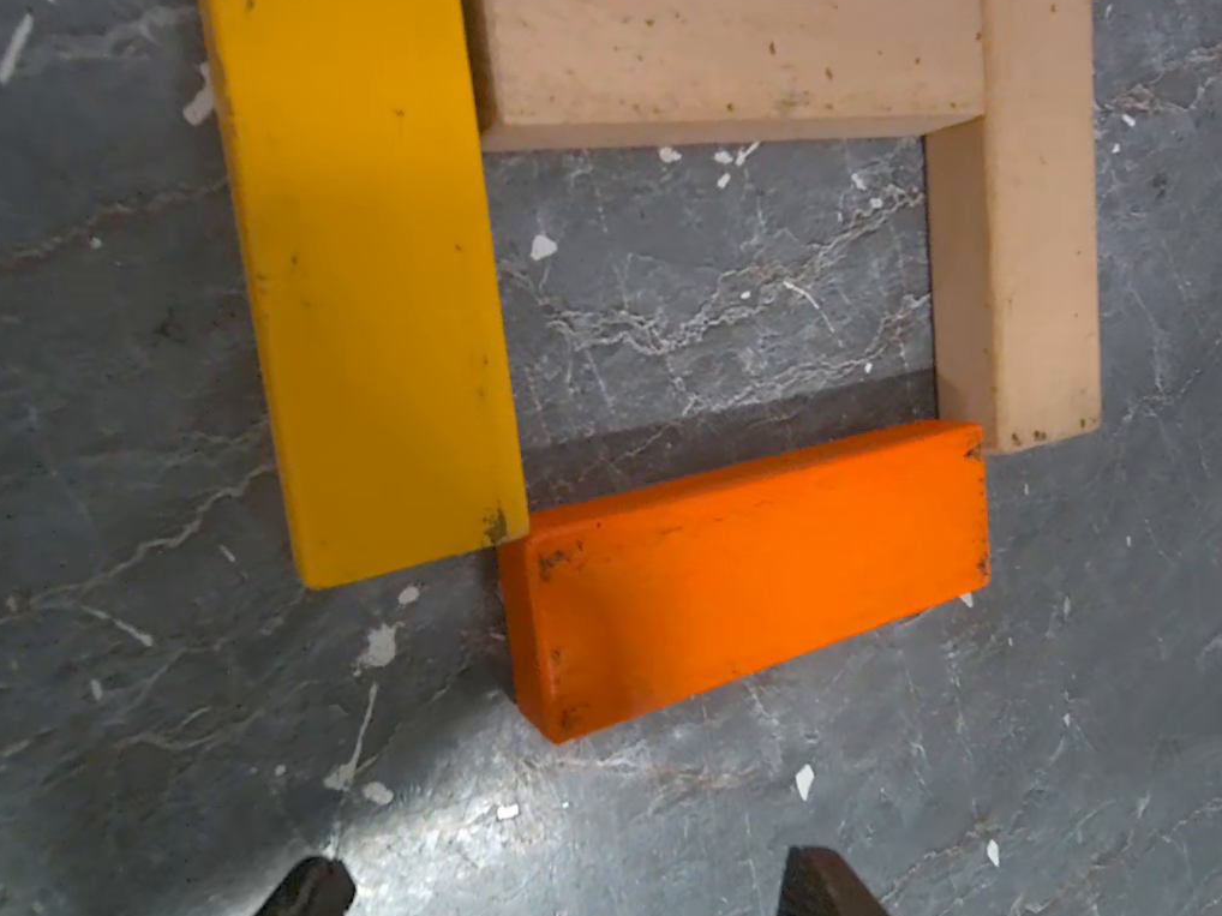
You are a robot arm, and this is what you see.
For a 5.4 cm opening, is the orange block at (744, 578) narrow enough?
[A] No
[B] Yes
[B]
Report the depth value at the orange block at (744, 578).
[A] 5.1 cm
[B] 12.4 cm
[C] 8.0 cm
[B]
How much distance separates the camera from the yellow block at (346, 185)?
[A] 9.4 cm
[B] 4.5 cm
[A]
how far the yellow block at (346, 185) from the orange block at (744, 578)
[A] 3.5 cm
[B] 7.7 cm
[B]
